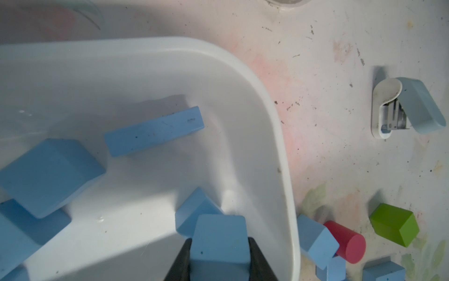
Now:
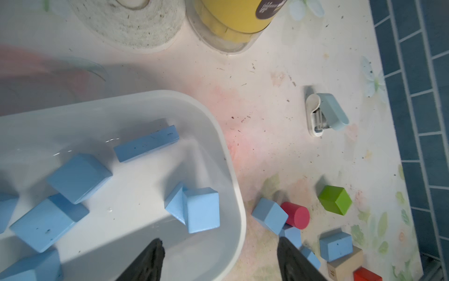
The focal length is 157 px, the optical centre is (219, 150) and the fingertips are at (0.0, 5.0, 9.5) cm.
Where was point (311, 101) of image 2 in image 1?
[386, 88]
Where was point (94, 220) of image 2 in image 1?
[77, 234]
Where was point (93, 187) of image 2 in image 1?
[70, 194]
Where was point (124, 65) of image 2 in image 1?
[129, 7]
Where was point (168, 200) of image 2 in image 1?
[180, 213]
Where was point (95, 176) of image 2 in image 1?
[74, 177]
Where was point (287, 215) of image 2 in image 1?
[338, 245]
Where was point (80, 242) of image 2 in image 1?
[57, 260]
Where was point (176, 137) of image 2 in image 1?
[200, 126]
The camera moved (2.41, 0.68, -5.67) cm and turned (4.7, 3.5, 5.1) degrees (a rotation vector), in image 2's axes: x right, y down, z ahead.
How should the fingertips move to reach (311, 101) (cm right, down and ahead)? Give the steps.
In image 1: (386, 88)
Lens distortion: small
Without the rotation = (386, 88) rotated by (-4.7, -3.5, -5.1) degrees = (357, 93)
Parallax in x = 357 - 311 = 46 px
Pixels from centre = 357 - 219 = 138 px
Depth = (focal length * move right - pixels from centre * move ahead) / parallax = (157 * 2.41 - 138 * (-5.67)) / 46 = (378.37 - (-782.46)) / 46 = 1160.83 / 46 = 25.2 cm
Right of the camera ≈ 14.9 cm
Down from the camera ≈ -7.3 cm
From the fingertips = (right, down, depth) - fingertips = (14.9, -7.3, 25.2) - (0.0, 5.0, 9.5) = (14.9, -12.3, 15.7) cm
Is that point where the fingertips would close? no
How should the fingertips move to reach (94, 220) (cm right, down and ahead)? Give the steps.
In image 1: (77, 234)
Lens distortion: small
Without the rotation = (77, 234) rotated by (-4.7, -3.5, -5.1) degrees = (60, 272)
Parallax in y = 272 - 220 = 52 px
Pixels from centre = 272 - 150 = 122 px
Depth = (focal length * move down - pixels from centre * move ahead) / parallax = (157 * 0.68 - 122 * (-5.67)) / 52 = (106.76 - (-691.74)) / 52 = 798.5 / 52 = 15.4 cm
Right of the camera ≈ -12.3 cm
Down from the camera ≈ 6.4 cm
From the fingertips = (right, down, depth) - fingertips = (-12.3, 6.4, 15.4) - (0.0, 5.0, 9.5) = (-12.3, 1.4, 5.9) cm
Is that point where the fingertips would close? no
